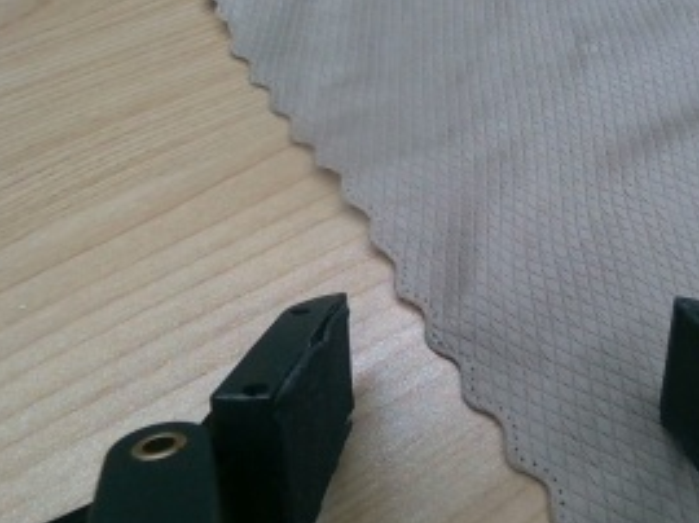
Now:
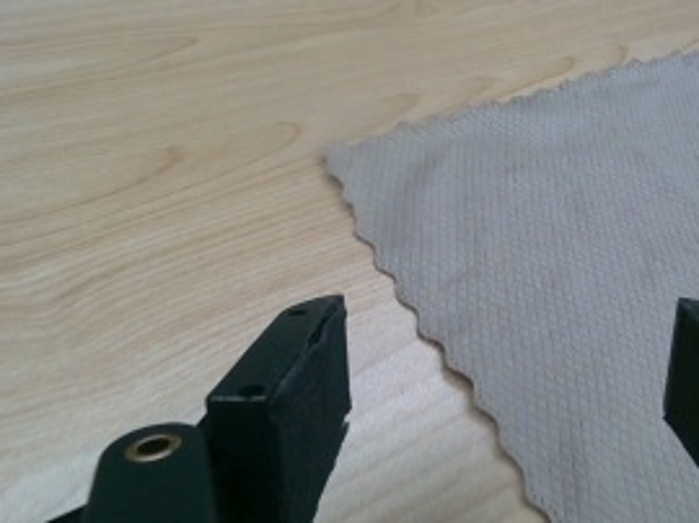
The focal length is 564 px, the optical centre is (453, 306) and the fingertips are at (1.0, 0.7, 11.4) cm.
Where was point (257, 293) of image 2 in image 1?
[114, 119]
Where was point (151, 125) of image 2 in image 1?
out of view
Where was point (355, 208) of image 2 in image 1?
[234, 28]
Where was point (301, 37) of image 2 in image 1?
out of view
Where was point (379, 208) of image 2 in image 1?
[261, 27]
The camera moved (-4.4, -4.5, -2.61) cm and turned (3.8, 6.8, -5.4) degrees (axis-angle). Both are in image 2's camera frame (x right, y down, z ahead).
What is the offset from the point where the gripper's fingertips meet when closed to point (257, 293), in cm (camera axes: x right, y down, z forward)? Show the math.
In image 1: (114, 119)
Lens distortion: small
Without the rotation = (114, 119) rotated by (-3.8, -6.8, 5.4) degrees = (44, 111)
Disparity in x = 44 - 257 = -213 px
Pixels from centre = 44 - 453 = -409 px
Depth = (focal length · move right - pixels from centre · move ahead) / disparity = (564 · (-4.4) - (-409) · (-2.61)) / (-213) = (-2481.6 - 1067.49) / (-213) = -3549.09 / (-213) = 16.7 cm
Right of the camera = (x - centre x) · depth / focal length = (257 - 453) · 16.7 / 564 = -5.8 cm
Down from the camera = (y - centre y) · depth / focal length = (293 - 306) · 16.7 / 564 = -0.4 cm
Offset = (right, down, depth) - fingertips = (-5.8, -0.4, 16.7) - (1.0, 0.7, 11.4) = (-6.8, -1.1, 5.3) cm
If I closed now, would that point be between the fingertips? no
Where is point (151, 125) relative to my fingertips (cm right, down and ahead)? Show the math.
In image 1: out of view, so can't triangulate
Estimated depth ≈ 19.5 cm
Right of the camera = (x - centre x) · depth / focal length = (151 - 453) · 19.5 / 564 = -10.4 cm
Down from the camera = (y - centre y) · depth / focal length = (125 - 306) · 19.5 / 564 = -6.3 cm
Offset = (right, down, depth) - fingertips = (-10.4, -6.3, 19.5) - (1.0, 0.7, 11.4) = (-11.4, -7.0, 8.1) cm
If I closed now, would that point be between the fingertips? no
